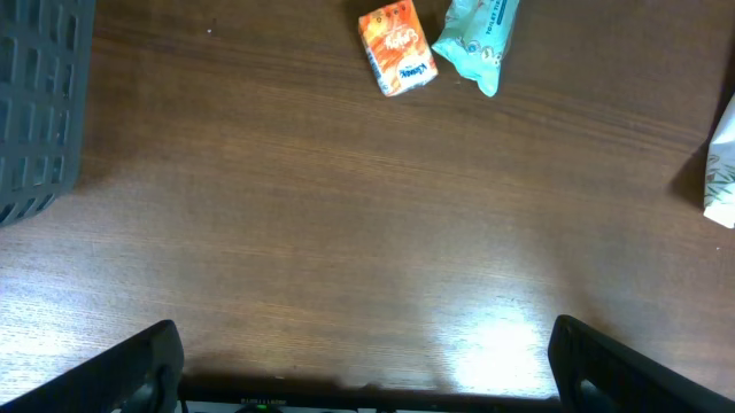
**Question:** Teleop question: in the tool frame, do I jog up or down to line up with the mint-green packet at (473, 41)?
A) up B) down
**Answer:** A)

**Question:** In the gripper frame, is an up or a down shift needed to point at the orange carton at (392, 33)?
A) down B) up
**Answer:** B)

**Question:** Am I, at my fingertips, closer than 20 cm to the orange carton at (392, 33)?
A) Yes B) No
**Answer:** B)

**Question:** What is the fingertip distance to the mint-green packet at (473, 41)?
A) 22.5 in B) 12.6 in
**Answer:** B)

